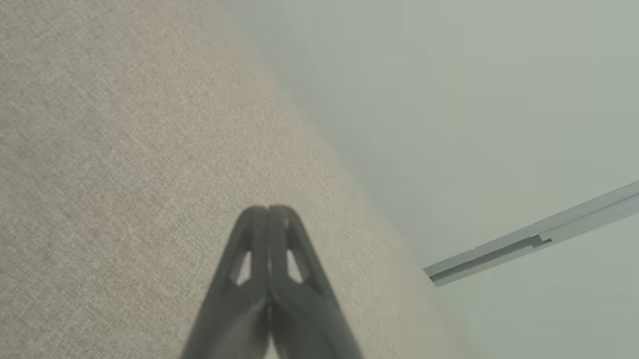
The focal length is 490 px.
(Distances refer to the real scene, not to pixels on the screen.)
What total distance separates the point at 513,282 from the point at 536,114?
376mm

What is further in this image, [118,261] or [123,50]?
[123,50]

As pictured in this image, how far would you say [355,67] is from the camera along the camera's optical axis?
79.7 cm

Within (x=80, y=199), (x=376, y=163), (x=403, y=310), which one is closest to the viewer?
(x=80, y=199)

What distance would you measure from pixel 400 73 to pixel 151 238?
0.648m

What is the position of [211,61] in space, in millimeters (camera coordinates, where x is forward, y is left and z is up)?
(351, 79, 86)

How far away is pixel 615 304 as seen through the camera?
1.019 m

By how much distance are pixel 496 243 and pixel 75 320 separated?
0.909m

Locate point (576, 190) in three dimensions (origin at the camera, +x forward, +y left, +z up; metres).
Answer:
(0.888, -0.452, -0.020)

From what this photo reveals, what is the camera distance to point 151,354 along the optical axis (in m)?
0.192

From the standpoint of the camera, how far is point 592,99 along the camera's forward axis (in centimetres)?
79.8

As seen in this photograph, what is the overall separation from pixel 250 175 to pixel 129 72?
0.102 metres

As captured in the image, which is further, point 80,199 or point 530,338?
point 530,338

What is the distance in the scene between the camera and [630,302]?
1.014 metres

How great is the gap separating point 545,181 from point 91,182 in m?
0.845

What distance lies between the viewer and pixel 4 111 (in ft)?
0.591

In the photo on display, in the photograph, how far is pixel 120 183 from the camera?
215 mm

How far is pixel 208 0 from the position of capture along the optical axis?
41.5 centimetres

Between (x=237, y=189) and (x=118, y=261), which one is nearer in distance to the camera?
(x=118, y=261)

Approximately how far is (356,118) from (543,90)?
0.296 metres

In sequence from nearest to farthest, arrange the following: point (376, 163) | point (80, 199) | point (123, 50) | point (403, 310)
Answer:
point (80, 199) → point (123, 50) → point (403, 310) → point (376, 163)

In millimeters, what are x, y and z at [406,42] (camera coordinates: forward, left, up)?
(770, -135, 214)

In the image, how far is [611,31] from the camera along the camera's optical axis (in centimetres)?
74.0
